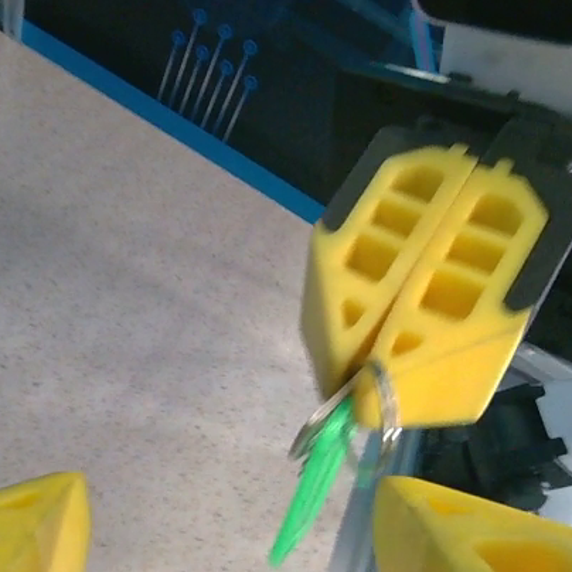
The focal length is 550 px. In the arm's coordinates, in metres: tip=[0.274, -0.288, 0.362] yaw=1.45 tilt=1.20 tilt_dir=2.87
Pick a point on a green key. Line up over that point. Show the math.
Green key: pixel (315, 492)
Going straight down, the gripper lands: below the picture
Offset right in the picture ~ 0.026 m
Offset up in the picture ~ 0.011 m
Picture right, in the arm's axes = (cos(yaw), sin(yaw)) = (cos(1.45), sin(1.45)) = (0.121, 0.993)
Picture up, in the arm's axes = (-sin(yaw), cos(yaw)) = (-0.993, 0.121)
Move = offset right * picture right + offset up * picture up = 0.026 * (0.121, 0.993) + 0.011 * (-0.993, 0.121) = (-0.008, 0.027) m
New position = tip + move = (0.274, -0.288) + (-0.008, 0.027) = (0.266, -0.261) m
Length of the move = sqrt((-0.008)**2 + 0.027**2) = 0.028 m
Lined up already (within 0.02 m)? 0.028 >= 0.02, so no
